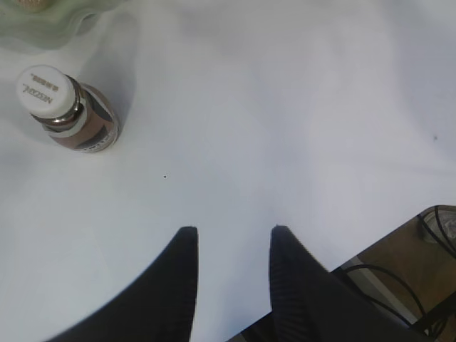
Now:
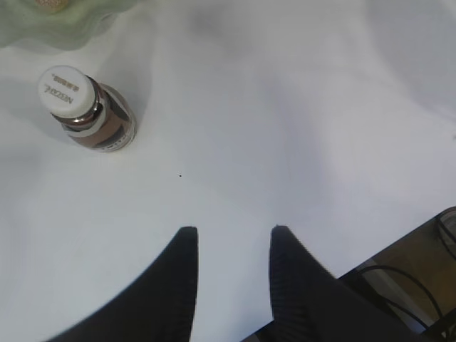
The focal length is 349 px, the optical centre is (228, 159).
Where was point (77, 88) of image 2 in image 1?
[56, 88]
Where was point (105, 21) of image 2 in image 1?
[87, 19]
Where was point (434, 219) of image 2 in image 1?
[416, 218]
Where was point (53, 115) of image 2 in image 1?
[33, 115]
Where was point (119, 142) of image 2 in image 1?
[102, 142]
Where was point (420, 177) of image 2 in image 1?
[403, 176]
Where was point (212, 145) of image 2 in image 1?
[198, 145]
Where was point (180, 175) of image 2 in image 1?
[165, 176]
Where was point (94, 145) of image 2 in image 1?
[76, 146]
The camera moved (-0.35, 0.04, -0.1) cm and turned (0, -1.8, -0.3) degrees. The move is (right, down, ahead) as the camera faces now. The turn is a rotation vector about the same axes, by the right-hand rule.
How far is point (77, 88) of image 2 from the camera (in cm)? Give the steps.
Same point in image 1: (56, 88)
Lens distortion: small
Corrected for the turn = (56, 88) rotated by (0, 1.8, 0.3) degrees = (70, 88)
Shift in x = 70 − 77 = -7 px, too small to triangulate
Estimated depth ≈ 22.3 cm
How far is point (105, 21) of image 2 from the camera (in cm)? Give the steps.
Same point in image 1: (87, 19)
Lens distortion: small
Corrected for the turn = (87, 19) rotated by (0, 1.8, 0.3) degrees = (100, 20)
Shift in x = 100 − 105 = -5 px, too small to triangulate
Estimated depth ≈ 39.1 cm
